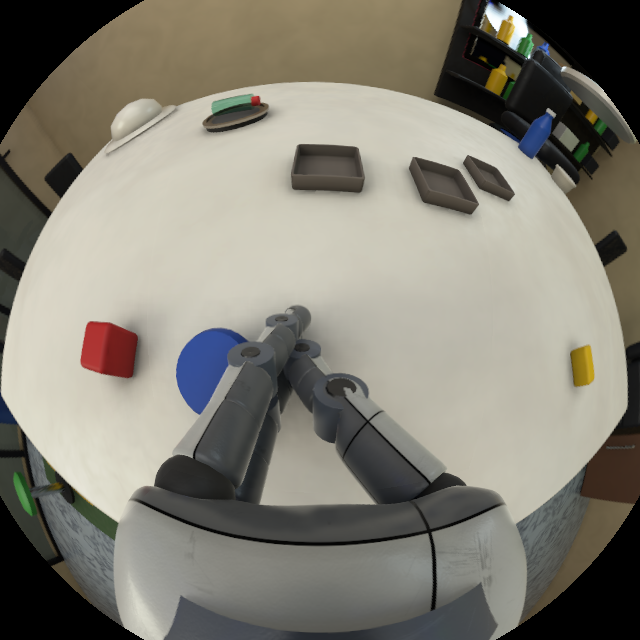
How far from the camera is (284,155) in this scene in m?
0.219

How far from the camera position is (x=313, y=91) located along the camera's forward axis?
33.3 cm

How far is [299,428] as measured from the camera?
0.132 meters

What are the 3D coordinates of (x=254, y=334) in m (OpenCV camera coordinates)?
(-0.046, 0.010, 0.151)

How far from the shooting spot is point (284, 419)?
13.4 centimetres

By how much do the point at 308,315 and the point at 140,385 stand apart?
15.3cm

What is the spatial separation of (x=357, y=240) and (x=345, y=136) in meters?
0.209

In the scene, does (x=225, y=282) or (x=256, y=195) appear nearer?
(x=225, y=282)

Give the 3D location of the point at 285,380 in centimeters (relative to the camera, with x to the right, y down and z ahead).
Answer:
(-1.6, 2.9, 10.1)

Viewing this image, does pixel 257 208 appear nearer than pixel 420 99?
Yes

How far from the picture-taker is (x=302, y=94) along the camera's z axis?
1.055ft

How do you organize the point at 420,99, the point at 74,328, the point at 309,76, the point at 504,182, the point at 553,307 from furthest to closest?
1. the point at 309,76
2. the point at 420,99
3. the point at 504,182
4. the point at 553,307
5. the point at 74,328

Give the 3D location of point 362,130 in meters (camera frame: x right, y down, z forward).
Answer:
(0.067, -0.298, 0.251)

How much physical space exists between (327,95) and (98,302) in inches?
23.28

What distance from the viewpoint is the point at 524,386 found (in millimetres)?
140

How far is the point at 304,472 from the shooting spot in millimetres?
123

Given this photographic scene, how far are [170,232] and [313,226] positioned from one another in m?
0.150

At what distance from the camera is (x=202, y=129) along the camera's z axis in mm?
263

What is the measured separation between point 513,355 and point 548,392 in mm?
82

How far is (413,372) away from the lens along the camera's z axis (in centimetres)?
14.5

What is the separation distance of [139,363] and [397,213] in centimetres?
27.4

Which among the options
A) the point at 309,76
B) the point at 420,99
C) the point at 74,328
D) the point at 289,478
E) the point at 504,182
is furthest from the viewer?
the point at 309,76

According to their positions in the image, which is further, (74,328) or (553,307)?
(553,307)
